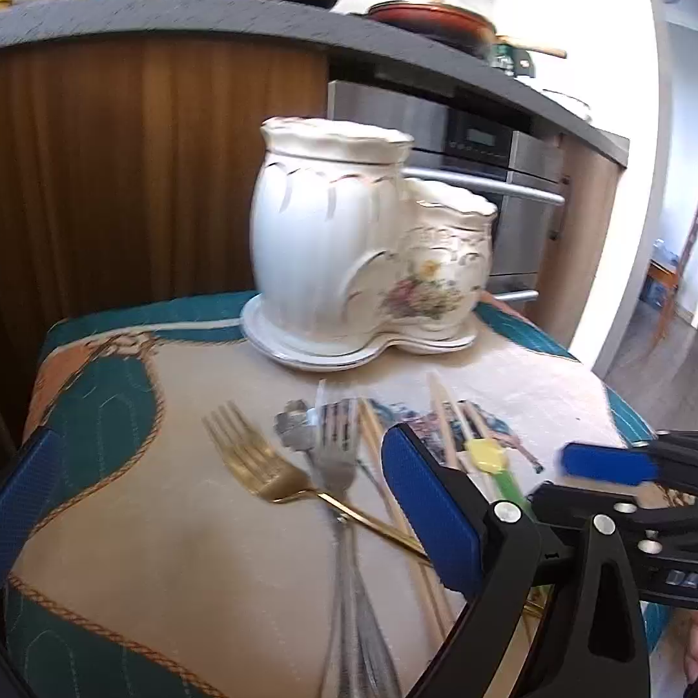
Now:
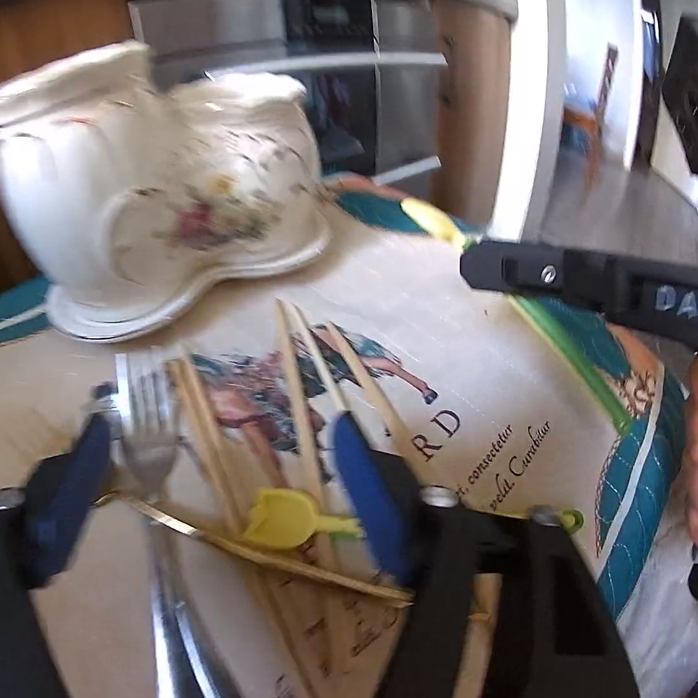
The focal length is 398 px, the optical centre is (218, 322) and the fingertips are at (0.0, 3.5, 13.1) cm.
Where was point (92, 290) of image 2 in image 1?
[311, 321]
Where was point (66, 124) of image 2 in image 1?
[357, 181]
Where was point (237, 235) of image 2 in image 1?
[423, 312]
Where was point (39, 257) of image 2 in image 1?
[272, 279]
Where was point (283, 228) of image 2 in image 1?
[453, 317]
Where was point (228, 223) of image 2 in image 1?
[422, 301]
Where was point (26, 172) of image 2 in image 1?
[309, 204]
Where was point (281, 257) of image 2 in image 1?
[443, 340]
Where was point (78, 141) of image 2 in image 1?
[361, 197]
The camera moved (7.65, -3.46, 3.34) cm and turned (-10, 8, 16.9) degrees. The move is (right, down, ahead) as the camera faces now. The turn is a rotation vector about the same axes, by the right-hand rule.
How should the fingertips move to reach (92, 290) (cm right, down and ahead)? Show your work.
Match in image 1: (311, 321)
Lens distortion: small
With the camera's turn undone = (311, 321) rotated by (10, -8, -16.9) degrees = (241, 233)
Disparity in x = 241 - 92 = 149 px
Pixels from centre = 241 - 218 = 23 px
Depth = (focal length × move right - pixels from centre × move ahead) / disparity = (398 × 7.65 - 23 × 3.34) / 149 = (3044.7 - 76.82) / 149 = 2967.88 / 149 = 19.9 cm
Right of the camera ≈ -6.6 cm
Down from the camera ≈ -1.6 cm
From the fingertips = (right, down, depth) - fingertips = (-6.6, -1.6, 19.9) - (0.0, 3.5, 13.1) = (-6.6, -5.1, 6.8) cm
Between the fingers? no
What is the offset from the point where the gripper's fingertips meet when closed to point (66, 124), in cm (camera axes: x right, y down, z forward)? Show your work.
Match in image 1: (357, 181)
Lens distortion: too large to triangulate
Depth ≈ 13.6 cm
Right of the camera ≈ -6.0 cm
Down from the camera ≈ -7.8 cm
From the fingertips = (right, down, depth) - fingertips = (-6.0, -7.8, 13.6) - (0.0, 3.5, 13.1) = (-6.0, -11.3, 0.5) cm
Between the fingers? no
